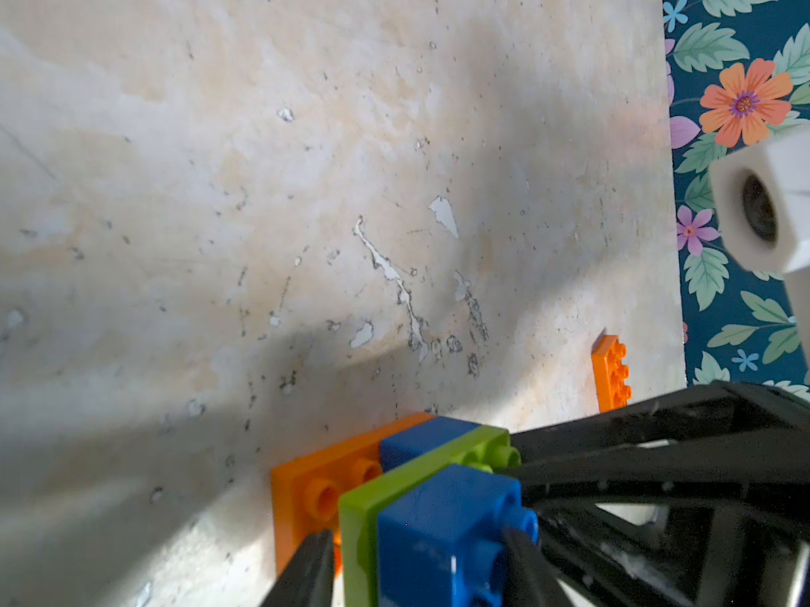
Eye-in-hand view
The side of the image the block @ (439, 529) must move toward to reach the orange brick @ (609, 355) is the right.
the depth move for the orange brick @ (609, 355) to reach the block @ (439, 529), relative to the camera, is closer
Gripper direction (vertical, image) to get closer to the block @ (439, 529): up.
